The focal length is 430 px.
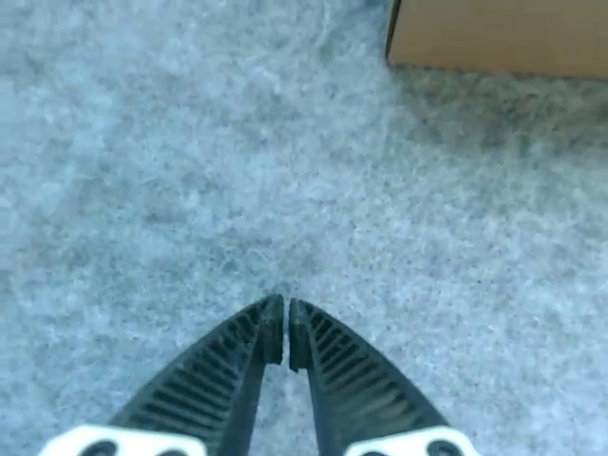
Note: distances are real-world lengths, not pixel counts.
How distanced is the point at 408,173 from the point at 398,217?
0.59 inches

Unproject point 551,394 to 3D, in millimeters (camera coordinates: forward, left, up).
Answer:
(131, -72, -51)

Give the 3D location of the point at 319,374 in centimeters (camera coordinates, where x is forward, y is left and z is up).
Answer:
(9.6, -0.1, -3.3)

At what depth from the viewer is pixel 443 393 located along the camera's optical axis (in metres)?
0.13

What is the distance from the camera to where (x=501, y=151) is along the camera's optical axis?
0.14 meters

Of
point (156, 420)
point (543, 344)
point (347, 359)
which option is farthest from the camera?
point (543, 344)

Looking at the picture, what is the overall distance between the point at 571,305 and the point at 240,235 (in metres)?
0.11

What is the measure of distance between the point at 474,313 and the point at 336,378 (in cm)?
6.2

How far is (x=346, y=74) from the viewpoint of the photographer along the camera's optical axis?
14.7 cm

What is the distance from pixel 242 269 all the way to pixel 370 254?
0.137 feet

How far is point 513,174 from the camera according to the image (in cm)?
14.1

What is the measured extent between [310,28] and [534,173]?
0.296 feet

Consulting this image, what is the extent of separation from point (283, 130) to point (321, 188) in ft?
0.08

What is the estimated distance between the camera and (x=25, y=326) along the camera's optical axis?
0.457 ft

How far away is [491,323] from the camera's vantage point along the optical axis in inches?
5.31

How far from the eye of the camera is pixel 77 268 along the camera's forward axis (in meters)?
0.14

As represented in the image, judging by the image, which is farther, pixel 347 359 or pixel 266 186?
pixel 266 186

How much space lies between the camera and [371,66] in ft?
0.48

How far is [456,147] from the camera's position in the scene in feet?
0.47

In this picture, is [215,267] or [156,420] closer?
[156,420]

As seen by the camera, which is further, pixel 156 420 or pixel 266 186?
pixel 266 186

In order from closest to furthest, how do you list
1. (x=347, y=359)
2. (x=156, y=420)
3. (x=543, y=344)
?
(x=156, y=420) → (x=347, y=359) → (x=543, y=344)

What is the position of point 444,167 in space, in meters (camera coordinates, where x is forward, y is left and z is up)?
(0.142, -0.043, 0.020)
